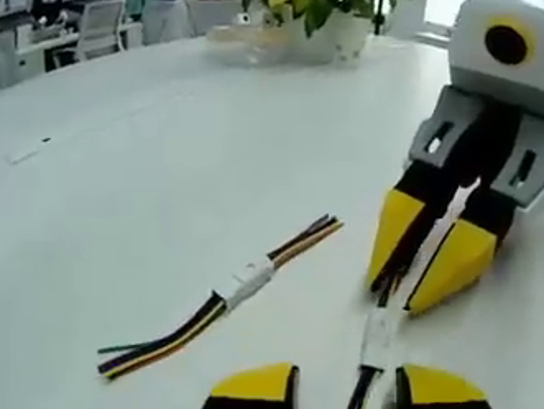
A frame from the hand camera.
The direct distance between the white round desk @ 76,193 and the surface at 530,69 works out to 315 mm.
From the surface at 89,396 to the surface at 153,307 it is 57 mm.
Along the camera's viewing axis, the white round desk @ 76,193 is 248 mm out.
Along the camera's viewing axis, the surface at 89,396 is 116 mm out.
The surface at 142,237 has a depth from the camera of 206 mm.
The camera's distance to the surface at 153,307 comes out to 160 mm.
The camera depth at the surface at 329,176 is 271 mm.
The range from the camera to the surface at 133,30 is 2712 mm.
